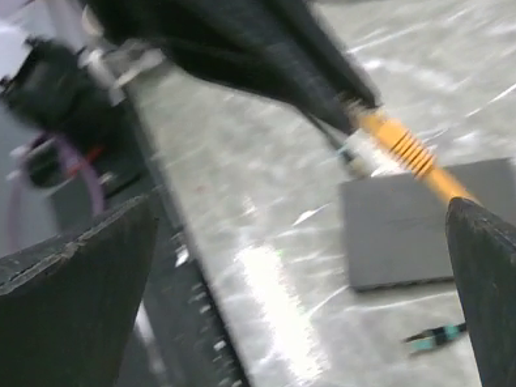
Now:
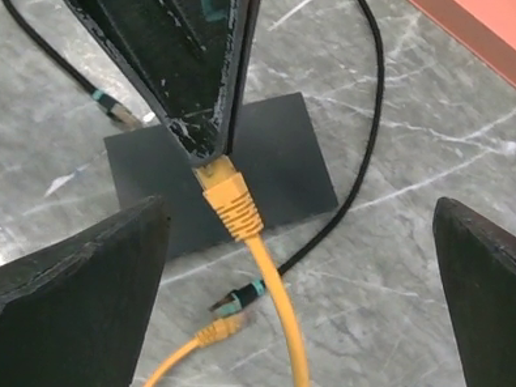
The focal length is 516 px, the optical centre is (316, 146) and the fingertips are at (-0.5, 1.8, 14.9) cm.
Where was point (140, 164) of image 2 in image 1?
[366, 207]
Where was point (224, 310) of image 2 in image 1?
[417, 344]
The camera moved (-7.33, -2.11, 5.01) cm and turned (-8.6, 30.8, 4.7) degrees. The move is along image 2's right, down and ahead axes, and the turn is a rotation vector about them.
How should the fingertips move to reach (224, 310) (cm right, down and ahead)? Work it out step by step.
In image 1: (417, 344)
Lens distortion: small
With the camera's turn undone = (417, 344) rotated by (8.6, -30.8, -4.7) degrees = (146, 266)
Shift in x = 146 - 224 = -78 px
Pixels from centre = 146 - 316 = -170 px
Depth = (focal length * move right - pixels from centre * move ahead) / shift = (516 * (-7.33) - (-170) * 5.01) / (-78) = (-3782.28 - (-851.7)) / (-78) = -2930.58 / (-78) = 37.6 cm
Right of the camera = (x - centre x) * depth / focal length = (224 - 316) * 37.6 / 516 = -6.7 cm
Down from the camera = (y - centre y) * depth / focal length = (310 - 146) * 37.6 / 516 = 12.0 cm
Offset = (right, down, depth) - fingertips = (-6.7, 12.0, 37.6) - (-0.5, 1.8, 14.9) = (-6.2, 10.2, 22.7) cm
If I closed now, would that point be between the fingertips? no
